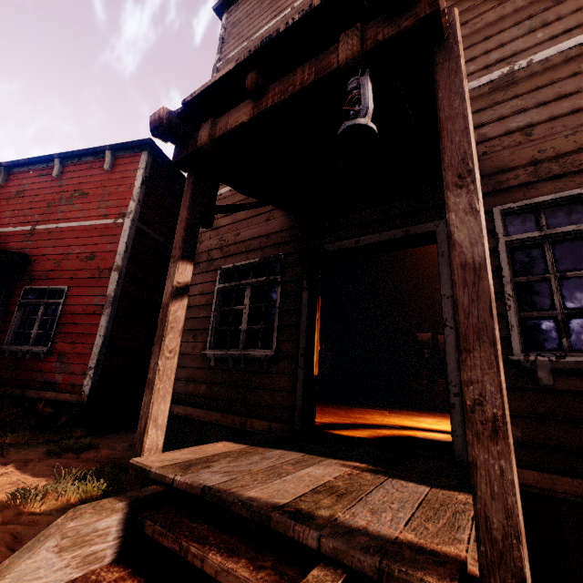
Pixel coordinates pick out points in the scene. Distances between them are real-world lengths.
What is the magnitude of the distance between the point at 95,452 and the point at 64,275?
4.49m

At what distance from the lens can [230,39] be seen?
7.41 meters

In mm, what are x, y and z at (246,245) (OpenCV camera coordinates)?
(-764, -779, 4938)

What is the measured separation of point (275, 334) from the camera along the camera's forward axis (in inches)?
159

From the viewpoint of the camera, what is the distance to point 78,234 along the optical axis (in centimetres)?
729

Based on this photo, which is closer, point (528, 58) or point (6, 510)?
point (6, 510)

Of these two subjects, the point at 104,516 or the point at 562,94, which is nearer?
the point at 104,516

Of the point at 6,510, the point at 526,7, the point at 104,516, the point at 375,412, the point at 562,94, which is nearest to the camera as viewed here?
the point at 104,516

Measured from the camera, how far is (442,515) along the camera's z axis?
4.84 ft

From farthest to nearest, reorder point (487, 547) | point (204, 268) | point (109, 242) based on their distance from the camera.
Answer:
point (109, 242)
point (204, 268)
point (487, 547)

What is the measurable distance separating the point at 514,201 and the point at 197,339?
184 inches

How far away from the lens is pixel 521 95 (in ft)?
10.2

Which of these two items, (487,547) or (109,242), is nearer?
(487,547)

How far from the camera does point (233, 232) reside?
206 inches

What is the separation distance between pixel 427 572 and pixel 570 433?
207 cm

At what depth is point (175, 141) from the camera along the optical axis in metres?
2.58

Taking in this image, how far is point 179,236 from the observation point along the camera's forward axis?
8.72 feet

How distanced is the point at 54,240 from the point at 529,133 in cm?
962

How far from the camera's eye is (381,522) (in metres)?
1.35

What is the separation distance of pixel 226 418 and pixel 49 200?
319 inches

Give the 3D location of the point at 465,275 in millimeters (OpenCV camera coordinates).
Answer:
(749, -68, 1251)

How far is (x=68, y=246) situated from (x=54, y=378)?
320 cm

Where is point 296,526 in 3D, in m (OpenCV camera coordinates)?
(0.02, 1.02, 1.26)
